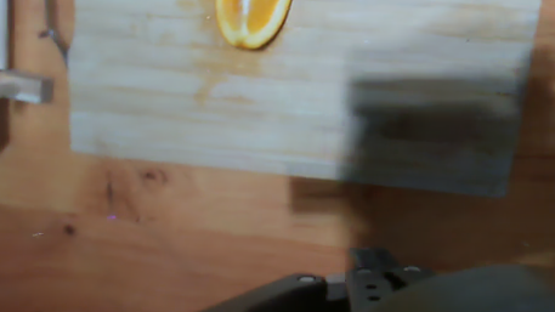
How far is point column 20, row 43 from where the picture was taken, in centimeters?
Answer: Somewhere near 43.4 centimeters.
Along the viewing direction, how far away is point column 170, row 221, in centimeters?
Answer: Its depth is about 46.0 centimeters.
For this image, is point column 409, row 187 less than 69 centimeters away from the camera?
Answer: Yep.
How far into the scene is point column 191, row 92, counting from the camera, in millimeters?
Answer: I'd say 412 millimeters.
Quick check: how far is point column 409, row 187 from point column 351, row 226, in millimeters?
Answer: They're about 57 millimeters apart.
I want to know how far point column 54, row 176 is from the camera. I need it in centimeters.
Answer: Its depth is about 46.4 centimeters.
